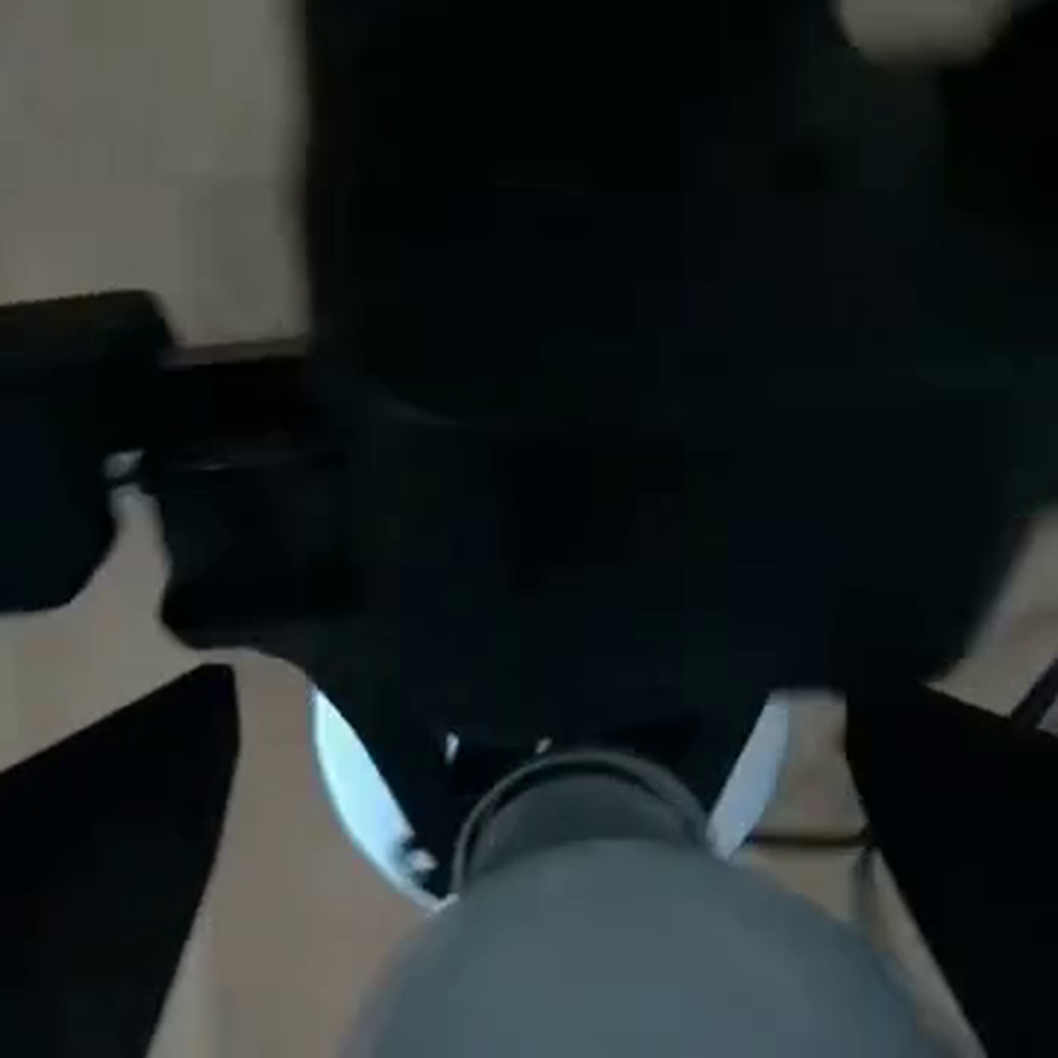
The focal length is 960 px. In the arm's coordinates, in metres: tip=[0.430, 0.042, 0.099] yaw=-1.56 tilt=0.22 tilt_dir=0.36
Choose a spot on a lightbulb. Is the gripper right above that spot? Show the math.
Lightbulb: pixel (653, 941)
Going straight down, the gripper lands at: (534, 549)
Gap right in the image ≈ 0.009 m
Gap up in the image ≈ -0.010 m
Image right, in the arm's axes = (cos(yaw), sin(yaw)) = (cos(-1.56), sin(-1.56)) = (0.011, -1.000)
Image up, in the arm's axes = (-sin(yaw), cos(yaw)) = (1.000, 0.011)
Move = gap right × image right + gap up × image up = 0.009 × (0.011, -1.000) + (-0.010) × (1.000, 0.011) = (-0.010, -0.009) m
Target = tip + move = (0.430, 0.042) + (-0.010, -0.009) = (0.420, 0.033) m
Length of the move = √((-0.010)² + (-0.009)²) = 0.013 m
Lined up (within 0.02 m)? 0.013 < 0.02, so yes
